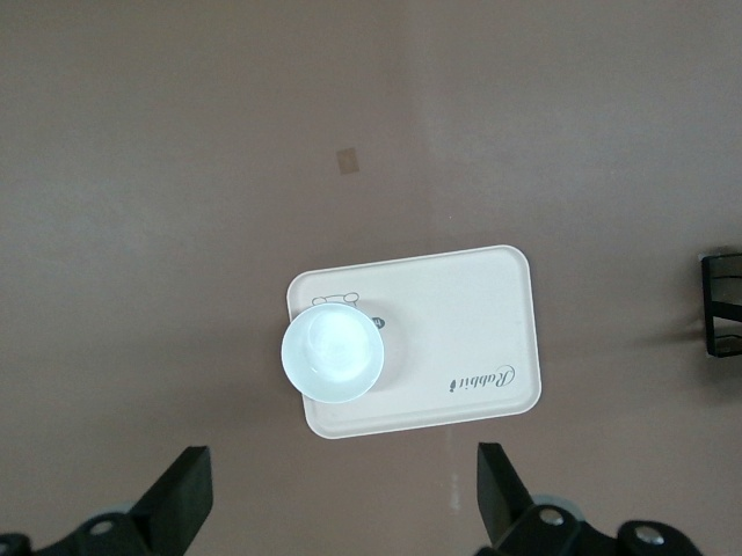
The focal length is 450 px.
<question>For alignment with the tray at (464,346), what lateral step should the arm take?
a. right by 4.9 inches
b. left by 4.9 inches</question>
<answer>a</answer>
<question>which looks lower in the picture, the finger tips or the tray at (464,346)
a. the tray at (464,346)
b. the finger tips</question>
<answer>b</answer>
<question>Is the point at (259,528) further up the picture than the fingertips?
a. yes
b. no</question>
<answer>b</answer>
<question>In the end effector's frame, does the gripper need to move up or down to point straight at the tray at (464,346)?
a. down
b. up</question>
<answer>a</answer>
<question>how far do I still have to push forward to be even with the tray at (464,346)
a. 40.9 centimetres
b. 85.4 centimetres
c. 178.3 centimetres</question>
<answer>a</answer>
